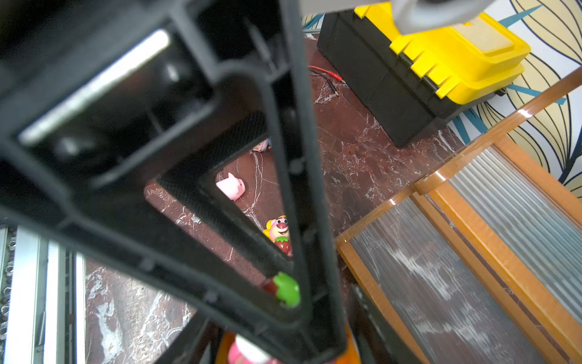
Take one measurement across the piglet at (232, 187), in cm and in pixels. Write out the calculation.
Real size ~ 3.2 cm
Opposite edges: (224, 179), (241, 195)
Apparent size = sqrt((241 - 224)**2 + (195 - 179)**2) = 23 px
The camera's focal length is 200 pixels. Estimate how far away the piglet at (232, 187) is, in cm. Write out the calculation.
Distance from the camera = focal length * real size / apparent size = 200 * 3.2 / 23 = 27.8 cm
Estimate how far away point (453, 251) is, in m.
0.33
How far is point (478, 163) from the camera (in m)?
0.21
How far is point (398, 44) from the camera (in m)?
0.33
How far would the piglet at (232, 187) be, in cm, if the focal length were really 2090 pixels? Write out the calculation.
Distance from the camera = focal length * real size / apparent size = 2090 * 3.2 / 23 = 290.8 cm
